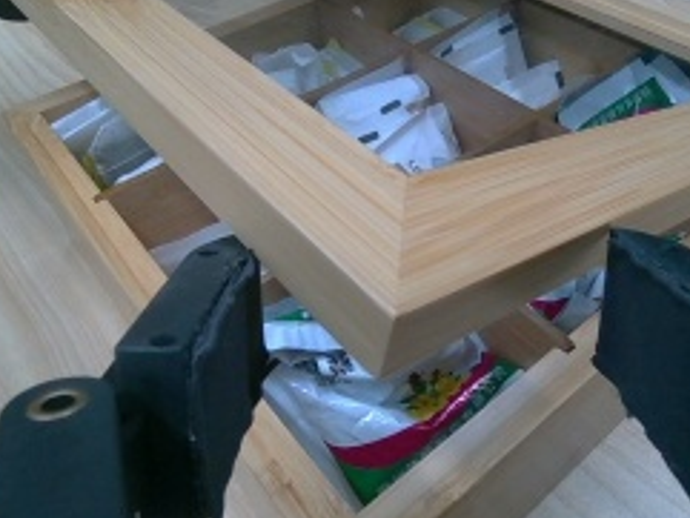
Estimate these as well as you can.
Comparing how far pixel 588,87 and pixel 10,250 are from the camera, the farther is pixel 10,250.
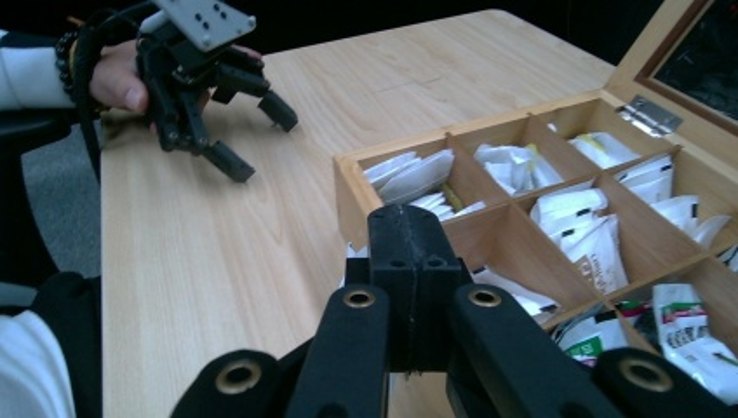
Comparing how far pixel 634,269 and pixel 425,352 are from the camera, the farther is pixel 634,269.
